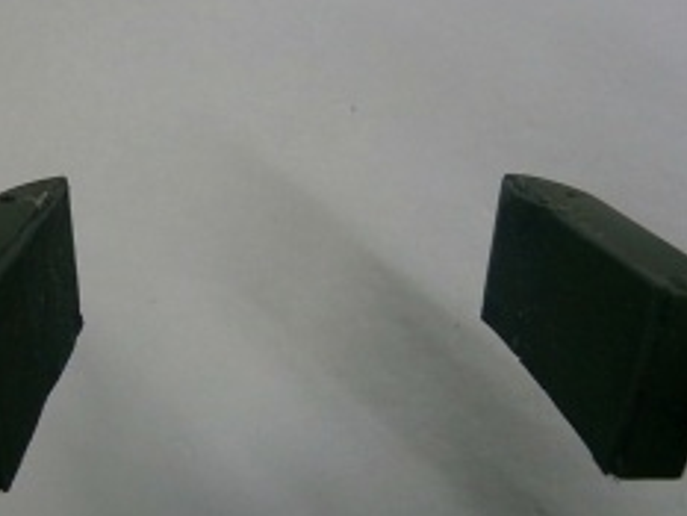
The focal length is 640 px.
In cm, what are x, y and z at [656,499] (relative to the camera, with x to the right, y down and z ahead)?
(5.3, 4.2, 12.2)

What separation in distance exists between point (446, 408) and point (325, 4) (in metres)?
0.11

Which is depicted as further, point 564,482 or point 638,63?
point 638,63

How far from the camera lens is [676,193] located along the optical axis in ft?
0.47

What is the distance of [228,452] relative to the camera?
0.430ft

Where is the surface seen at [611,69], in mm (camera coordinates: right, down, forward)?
(60, -43, 156)

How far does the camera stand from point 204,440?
132 millimetres

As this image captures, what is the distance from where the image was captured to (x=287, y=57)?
16.6 cm

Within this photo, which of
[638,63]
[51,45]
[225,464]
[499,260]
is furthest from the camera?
[51,45]

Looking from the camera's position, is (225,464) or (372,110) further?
(372,110)

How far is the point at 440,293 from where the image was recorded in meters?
0.14

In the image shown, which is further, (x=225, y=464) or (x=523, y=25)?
(x=523, y=25)

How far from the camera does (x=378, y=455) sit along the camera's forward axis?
0.13 m

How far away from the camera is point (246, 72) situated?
6.55 inches

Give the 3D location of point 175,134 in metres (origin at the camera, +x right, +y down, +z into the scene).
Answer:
(-0.044, -0.032, 0.161)

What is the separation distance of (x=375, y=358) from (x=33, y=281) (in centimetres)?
7.5

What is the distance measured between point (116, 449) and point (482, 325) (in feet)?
0.27

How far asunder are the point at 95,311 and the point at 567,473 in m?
0.10

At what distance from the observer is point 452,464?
4.99 inches

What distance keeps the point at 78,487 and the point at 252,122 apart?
0.09 m

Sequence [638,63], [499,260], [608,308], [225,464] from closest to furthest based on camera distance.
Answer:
1. [608,308]
2. [499,260]
3. [225,464]
4. [638,63]

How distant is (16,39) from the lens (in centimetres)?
18.0

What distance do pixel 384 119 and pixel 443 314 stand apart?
0.163 ft
